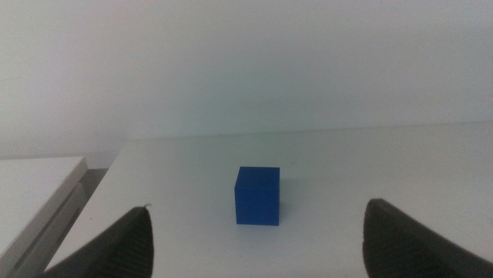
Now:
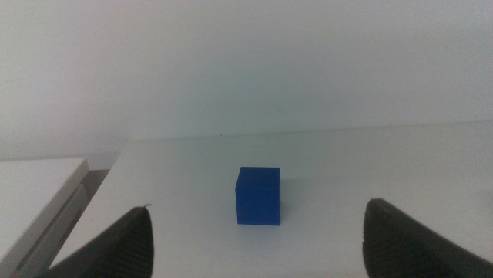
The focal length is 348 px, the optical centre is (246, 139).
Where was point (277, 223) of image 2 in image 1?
[276, 223]
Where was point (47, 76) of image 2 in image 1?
[46, 75]
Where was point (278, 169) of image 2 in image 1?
[277, 169]
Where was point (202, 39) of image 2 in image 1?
[201, 38]
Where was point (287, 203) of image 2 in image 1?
[287, 203]
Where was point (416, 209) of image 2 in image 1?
[416, 210]
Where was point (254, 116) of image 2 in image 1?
[254, 115]
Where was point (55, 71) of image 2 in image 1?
[54, 69]
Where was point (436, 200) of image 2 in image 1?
[436, 200]
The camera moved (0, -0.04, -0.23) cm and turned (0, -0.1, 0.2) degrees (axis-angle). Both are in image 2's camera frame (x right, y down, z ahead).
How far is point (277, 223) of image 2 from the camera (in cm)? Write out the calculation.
Match in image 1: (276, 223)
Lens distortion: small
With the camera's turn undone = (276, 223) rotated by (0, 0.1, -0.2) degrees = (277, 223)
Shift in x = 277 - 277 = 0 px, too small to triangulate
Depth by eye: about 40.9 cm
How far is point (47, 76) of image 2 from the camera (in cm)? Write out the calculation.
Match in image 1: (46, 75)
Lens distortion: small
With the camera's turn undone = (46, 75) rotated by (0, 0.1, -0.2) degrees = (47, 76)
Shift in x = 47 - 47 = 0 px, too small to triangulate
Depth by eye: about 58.9 cm
